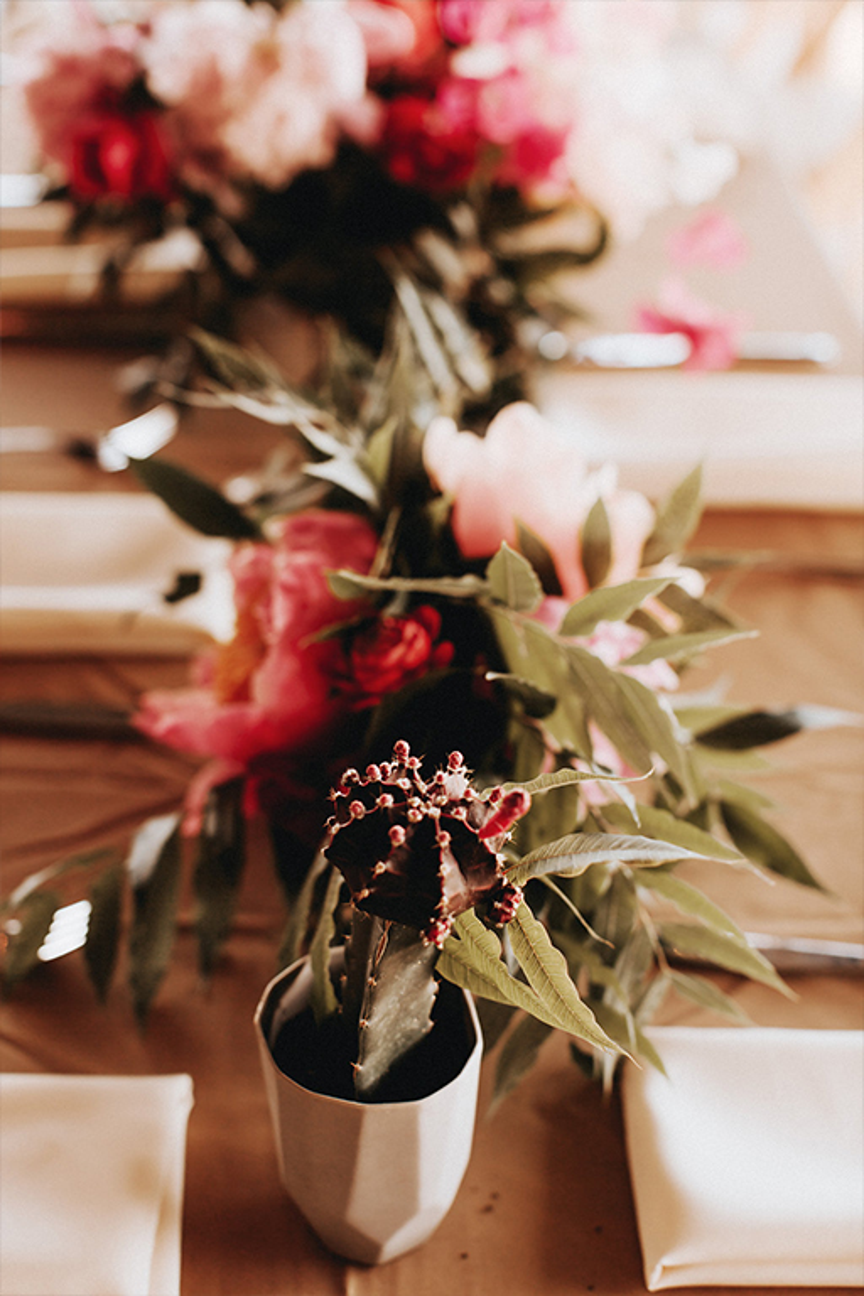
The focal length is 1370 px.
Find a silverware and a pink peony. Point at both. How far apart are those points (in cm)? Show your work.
Silverware: at (680, 350), depth: about 83.3 cm
Pink peony: at (272, 648), depth: about 44.9 cm
Offset in the image plane: about 27.3 cm
Depth offset = 83.3 - 44.9 = 38.4 cm
Distance = sqrt(offset in the image plane^2 + depth offset^2) = sqrt(27.3^2 + 38.4^2) = 47.1 cm
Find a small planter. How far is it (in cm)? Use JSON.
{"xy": [370, 1143], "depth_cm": 36.2}
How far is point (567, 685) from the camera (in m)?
0.418
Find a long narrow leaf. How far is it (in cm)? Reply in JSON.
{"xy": [154, 918], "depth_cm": 46.7}
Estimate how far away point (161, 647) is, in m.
0.624
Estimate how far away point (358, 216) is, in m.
0.777
